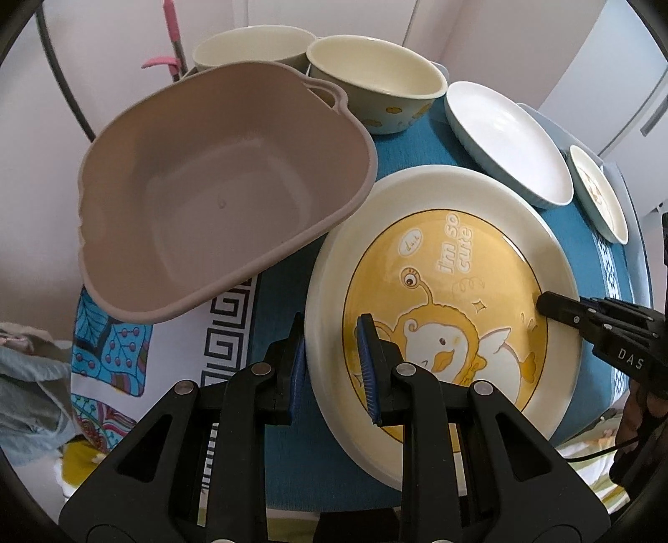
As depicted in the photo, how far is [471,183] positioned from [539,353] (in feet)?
0.406

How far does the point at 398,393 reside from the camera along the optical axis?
68 millimetres

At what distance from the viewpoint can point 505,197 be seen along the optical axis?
13.7cm

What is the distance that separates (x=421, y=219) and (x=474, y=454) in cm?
12.2

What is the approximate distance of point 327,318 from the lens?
10.4 cm

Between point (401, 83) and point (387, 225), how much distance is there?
14.8cm

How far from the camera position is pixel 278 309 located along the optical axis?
123 mm

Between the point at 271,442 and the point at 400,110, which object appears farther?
the point at 400,110

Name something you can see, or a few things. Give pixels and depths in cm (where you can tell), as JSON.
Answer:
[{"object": "white oval dish", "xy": [509, 138], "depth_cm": 21.5}, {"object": "small duck plate", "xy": [601, 192]}, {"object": "taupe plastic basin", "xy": [217, 196], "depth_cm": 14.2}]

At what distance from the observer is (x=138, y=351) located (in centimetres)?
10.1

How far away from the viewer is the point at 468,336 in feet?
0.410

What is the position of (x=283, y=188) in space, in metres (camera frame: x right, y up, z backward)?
(-0.029, 0.044, -0.147)

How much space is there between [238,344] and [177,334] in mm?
33

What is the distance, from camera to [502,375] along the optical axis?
0.120 meters

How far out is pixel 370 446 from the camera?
85mm

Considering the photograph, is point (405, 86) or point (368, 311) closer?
point (368, 311)

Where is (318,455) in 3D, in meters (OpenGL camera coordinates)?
(-0.007, -0.094, -0.100)

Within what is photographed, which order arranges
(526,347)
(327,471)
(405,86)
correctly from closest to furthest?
(327,471), (526,347), (405,86)
